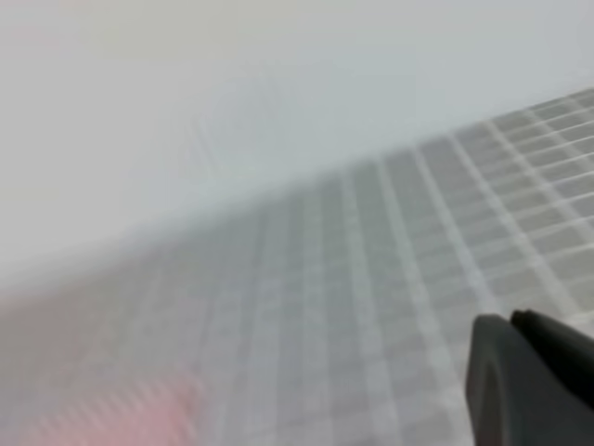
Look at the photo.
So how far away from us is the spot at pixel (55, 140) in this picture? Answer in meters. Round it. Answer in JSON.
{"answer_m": 0.59}
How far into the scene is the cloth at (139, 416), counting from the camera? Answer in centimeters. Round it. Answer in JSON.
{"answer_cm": 44}
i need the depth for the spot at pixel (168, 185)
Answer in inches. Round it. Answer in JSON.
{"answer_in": 24}
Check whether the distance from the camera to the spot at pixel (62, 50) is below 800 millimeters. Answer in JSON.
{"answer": true}
